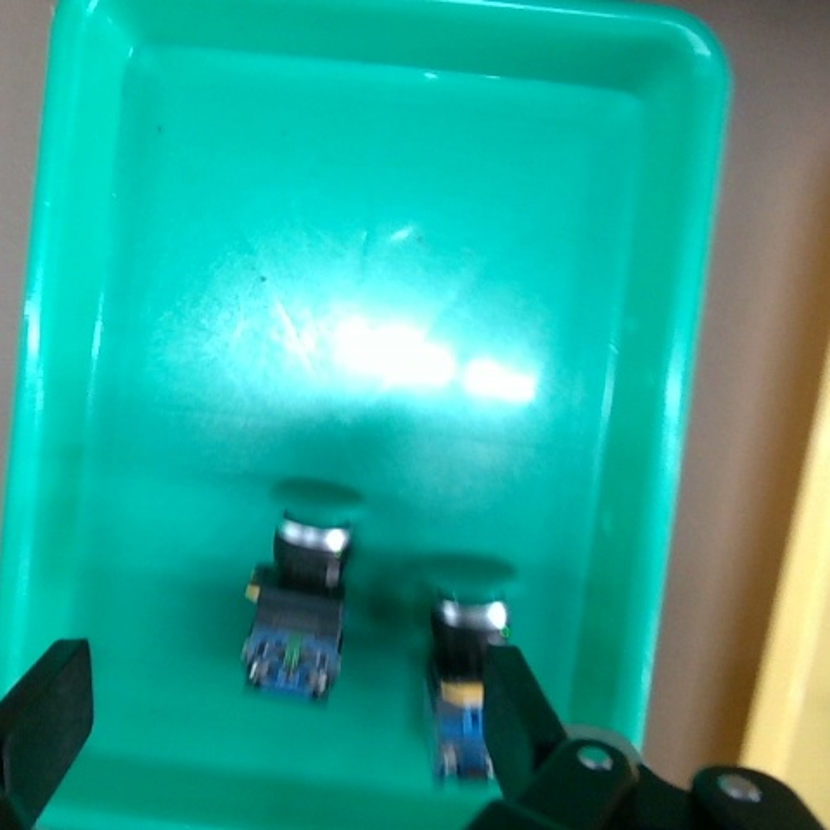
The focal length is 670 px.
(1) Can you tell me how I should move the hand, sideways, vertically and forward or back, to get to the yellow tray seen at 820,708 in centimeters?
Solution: right by 20.9 / down by 7.1 / forward by 9.8
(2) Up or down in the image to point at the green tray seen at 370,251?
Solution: up
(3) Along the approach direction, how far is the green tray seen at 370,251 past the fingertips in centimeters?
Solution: 12.2
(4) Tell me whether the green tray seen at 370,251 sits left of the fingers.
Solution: No
